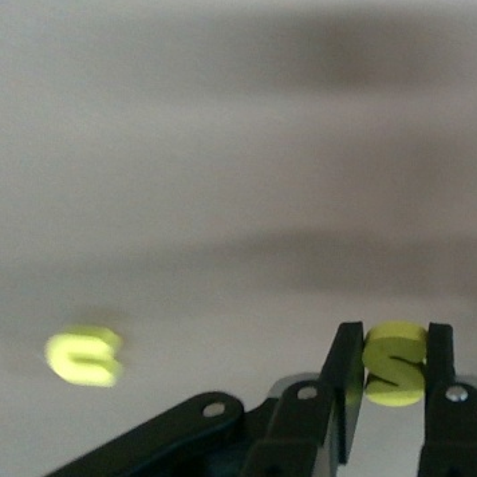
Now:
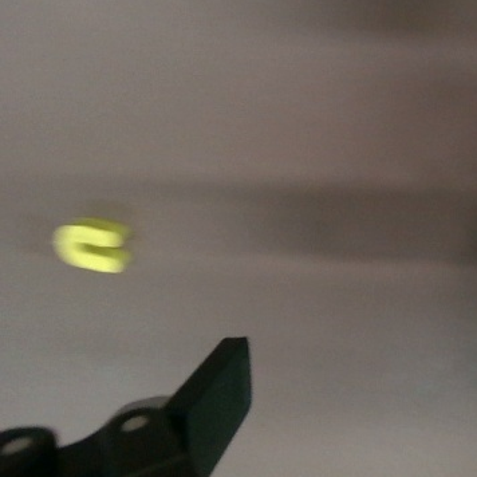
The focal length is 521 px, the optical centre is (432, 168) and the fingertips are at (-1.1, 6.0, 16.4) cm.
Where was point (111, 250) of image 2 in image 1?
[104, 360]
